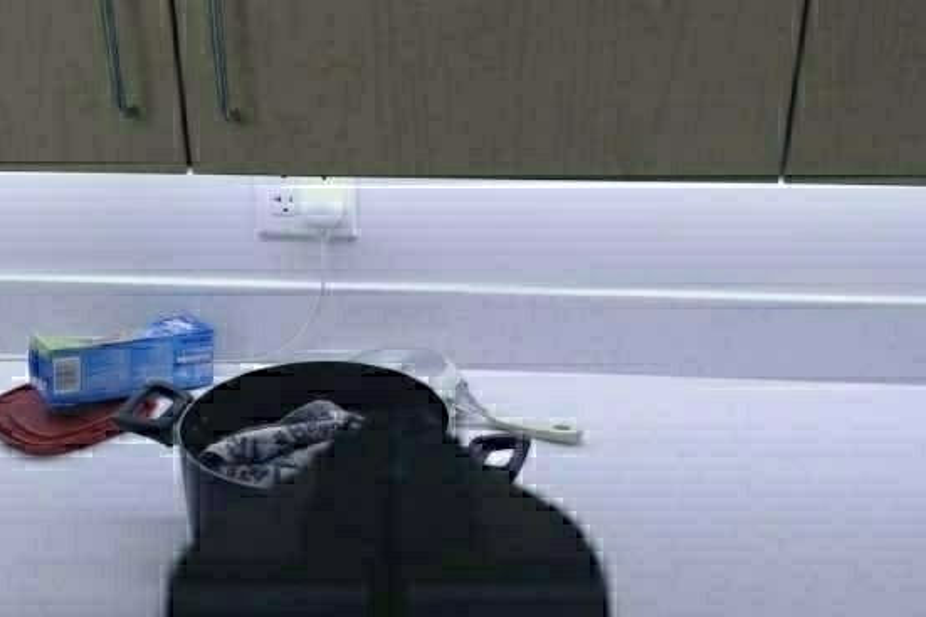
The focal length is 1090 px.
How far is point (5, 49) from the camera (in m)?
0.764
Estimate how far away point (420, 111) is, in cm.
74.5
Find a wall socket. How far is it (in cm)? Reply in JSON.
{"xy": [306, 205], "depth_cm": 111.1}
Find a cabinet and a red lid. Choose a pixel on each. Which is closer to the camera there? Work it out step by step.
Cabinet: pixel (357, 76), depth ≈ 74.2 cm
Red lid: pixel (46, 422), depth ≈ 105.4 cm
Depths: 74.2 < 105.4
Answer: cabinet
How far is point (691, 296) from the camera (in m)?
1.113
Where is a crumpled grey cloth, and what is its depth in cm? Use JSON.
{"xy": [279, 441], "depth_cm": 88.1}
